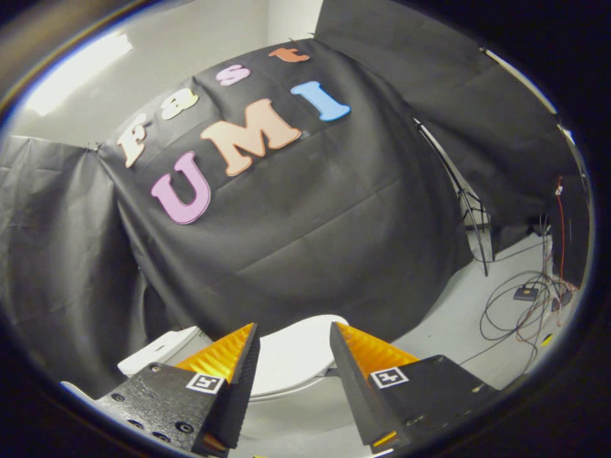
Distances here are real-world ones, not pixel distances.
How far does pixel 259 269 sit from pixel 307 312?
0.847 feet

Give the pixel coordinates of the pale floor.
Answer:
[456, 330]

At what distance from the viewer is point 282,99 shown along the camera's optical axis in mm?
725

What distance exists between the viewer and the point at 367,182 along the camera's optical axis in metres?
0.71

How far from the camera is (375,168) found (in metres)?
0.70

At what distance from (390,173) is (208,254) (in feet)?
2.57

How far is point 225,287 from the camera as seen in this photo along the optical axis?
72.7cm

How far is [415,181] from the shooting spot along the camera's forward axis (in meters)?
0.72

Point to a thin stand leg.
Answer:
(466, 210)

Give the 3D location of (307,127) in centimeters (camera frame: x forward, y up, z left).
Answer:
(72.6, 46.6, -1.3)

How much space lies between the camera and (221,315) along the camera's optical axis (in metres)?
0.72

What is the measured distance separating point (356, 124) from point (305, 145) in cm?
24.4

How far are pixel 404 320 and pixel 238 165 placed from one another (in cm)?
97.6

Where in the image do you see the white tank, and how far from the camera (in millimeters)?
(157,351), 312 millimeters

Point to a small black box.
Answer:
(526, 293)

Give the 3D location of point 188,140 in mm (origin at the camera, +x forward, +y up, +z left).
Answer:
(739, 468, 529)

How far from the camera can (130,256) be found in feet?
2.21

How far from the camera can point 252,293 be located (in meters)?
0.72
